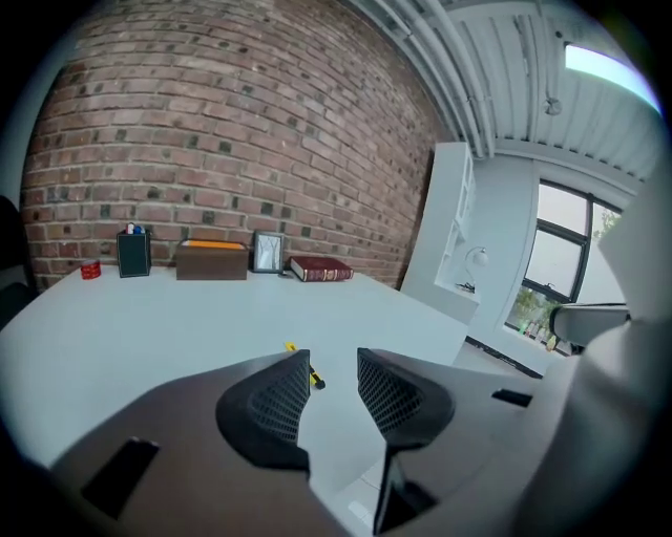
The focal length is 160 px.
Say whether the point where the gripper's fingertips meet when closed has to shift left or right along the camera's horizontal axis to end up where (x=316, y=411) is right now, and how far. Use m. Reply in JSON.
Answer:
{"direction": "left", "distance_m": 0.030}

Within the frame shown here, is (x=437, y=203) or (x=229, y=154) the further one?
(x=437, y=203)

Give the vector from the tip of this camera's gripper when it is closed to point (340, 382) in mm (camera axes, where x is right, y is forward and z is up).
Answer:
(-1, 91, -110)

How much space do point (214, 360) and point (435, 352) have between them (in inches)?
16.67

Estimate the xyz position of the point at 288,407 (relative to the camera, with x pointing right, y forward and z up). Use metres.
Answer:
(-0.028, 0.075, -0.083)

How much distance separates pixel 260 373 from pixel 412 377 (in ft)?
0.249

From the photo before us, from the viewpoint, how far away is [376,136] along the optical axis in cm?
70.4

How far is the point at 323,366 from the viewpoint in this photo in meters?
0.224

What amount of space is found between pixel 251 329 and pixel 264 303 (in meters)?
0.100

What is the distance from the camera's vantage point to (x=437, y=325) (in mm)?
444

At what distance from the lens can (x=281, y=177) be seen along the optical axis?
0.520 meters

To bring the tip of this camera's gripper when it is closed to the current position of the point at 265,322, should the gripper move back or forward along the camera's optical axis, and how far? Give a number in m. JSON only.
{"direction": "forward", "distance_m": 0.180}

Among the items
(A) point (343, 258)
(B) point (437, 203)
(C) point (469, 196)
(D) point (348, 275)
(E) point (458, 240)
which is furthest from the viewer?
(E) point (458, 240)

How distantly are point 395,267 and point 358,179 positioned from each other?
0.763m

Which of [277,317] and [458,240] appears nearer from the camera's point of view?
[277,317]

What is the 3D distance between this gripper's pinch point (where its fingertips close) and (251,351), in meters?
0.186

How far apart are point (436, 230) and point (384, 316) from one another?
975 millimetres

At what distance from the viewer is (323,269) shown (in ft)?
1.908

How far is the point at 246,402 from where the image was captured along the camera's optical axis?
1.79 inches

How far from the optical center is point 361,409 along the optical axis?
0.531 feet

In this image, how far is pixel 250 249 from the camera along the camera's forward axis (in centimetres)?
53.3

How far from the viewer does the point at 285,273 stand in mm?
603

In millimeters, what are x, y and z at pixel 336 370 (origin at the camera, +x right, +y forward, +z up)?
(1, 221, -157)

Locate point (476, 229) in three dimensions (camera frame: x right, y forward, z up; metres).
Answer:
(1.816, 1.629, 0.523)

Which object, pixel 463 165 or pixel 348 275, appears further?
pixel 463 165

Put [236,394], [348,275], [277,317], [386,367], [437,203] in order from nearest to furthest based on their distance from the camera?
[236,394] → [386,367] → [277,317] → [348,275] → [437,203]

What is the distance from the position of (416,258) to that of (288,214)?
102.3 cm
